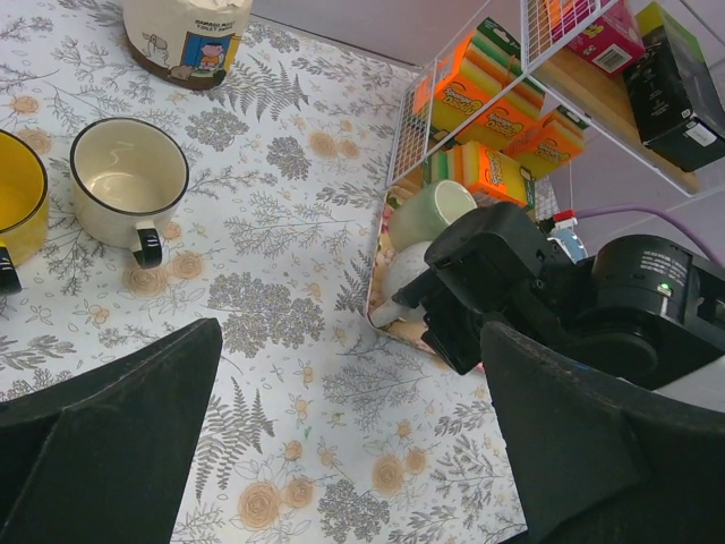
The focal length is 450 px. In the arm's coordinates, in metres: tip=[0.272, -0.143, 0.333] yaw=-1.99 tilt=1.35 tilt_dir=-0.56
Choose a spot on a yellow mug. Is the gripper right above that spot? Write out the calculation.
Yellow mug: pixel (24, 178)
Going straight down, the gripper lands at: (163, 419)
Offset right in the picture ~ -0.145 m
Offset up in the picture ~ 0.169 m
Picture right, in the arm's axes = (cos(yaw), sin(yaw)) = (cos(-1.99), sin(-1.99)) = (-0.407, -0.913)
Picture up, in the arm's axes = (-sin(yaw), cos(yaw)) = (0.913, -0.407)
Move = offset right * picture right + offset up * picture up = -0.145 * (-0.407, -0.913) + 0.169 * (0.913, -0.407) = (0.213, 0.064) m
Goal = tip + move = (0.272, -0.143) + (0.213, 0.064) = (0.485, -0.079) m
Length of the move = sqrt(0.213**2 + 0.064**2) = 0.222 m
Lined up (within 0.02 m)? 0.222 >= 0.02, so no
